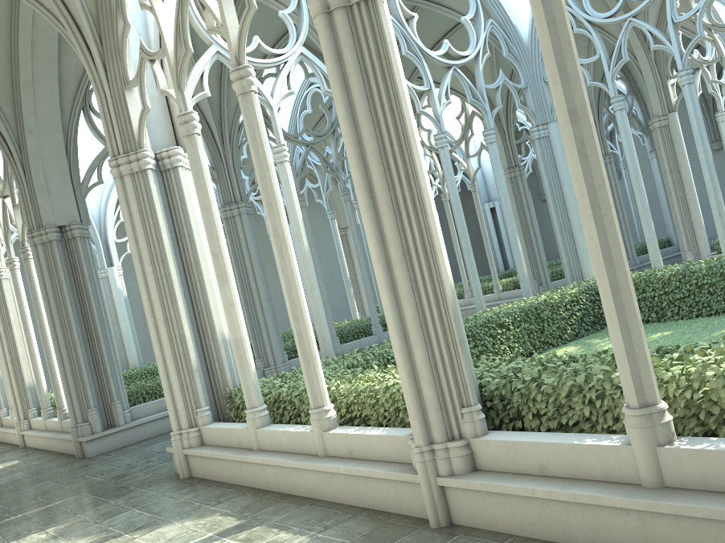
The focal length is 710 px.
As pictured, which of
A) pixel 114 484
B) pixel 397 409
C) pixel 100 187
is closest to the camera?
pixel 397 409

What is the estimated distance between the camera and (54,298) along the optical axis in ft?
40.8

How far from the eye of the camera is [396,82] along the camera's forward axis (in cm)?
513

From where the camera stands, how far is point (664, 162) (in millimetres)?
16931

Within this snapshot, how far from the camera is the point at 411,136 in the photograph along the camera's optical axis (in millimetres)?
5124

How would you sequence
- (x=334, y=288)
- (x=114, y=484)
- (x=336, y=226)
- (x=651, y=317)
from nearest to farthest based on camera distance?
(x=114, y=484) < (x=651, y=317) < (x=336, y=226) < (x=334, y=288)

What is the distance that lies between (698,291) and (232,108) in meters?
9.56

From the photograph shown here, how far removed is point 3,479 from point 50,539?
547 cm

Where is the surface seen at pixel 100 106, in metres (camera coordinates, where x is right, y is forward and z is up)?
(-3.27, 8.86, 2.06)

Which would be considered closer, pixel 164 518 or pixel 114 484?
pixel 164 518

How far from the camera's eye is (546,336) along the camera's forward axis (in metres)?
11.7

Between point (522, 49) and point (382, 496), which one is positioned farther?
point (522, 49)

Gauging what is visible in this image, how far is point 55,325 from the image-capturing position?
40.8 ft

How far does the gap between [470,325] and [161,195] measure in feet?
15.6

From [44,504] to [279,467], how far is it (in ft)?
13.3

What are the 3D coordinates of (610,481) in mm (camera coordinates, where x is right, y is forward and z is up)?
(1461, 4205, -1239)

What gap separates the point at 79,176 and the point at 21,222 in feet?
6.07

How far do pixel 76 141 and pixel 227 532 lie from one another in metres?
9.47

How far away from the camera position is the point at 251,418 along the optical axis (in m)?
7.57

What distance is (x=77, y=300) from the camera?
12677 mm

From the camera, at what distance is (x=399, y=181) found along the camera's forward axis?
203 inches

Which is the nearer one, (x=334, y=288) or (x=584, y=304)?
(x=584, y=304)

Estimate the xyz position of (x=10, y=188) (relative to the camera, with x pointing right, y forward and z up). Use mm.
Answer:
(-6879, 13882, 1627)
